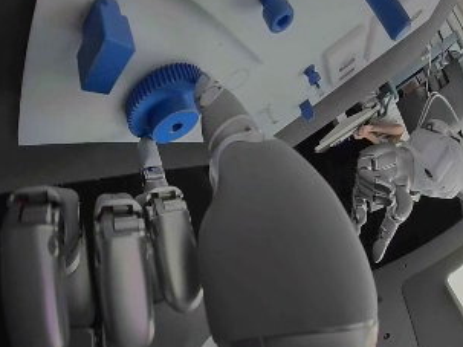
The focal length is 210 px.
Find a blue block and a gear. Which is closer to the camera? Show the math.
Blue block: pixel (103, 43), depth ~ 5.5 cm
Gear: pixel (164, 103), depth ~ 12.1 cm
Depths: 5.5 < 12.1
Closer to the camera: blue block
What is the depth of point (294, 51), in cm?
15.4
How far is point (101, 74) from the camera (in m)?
0.064
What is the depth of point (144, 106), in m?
0.117
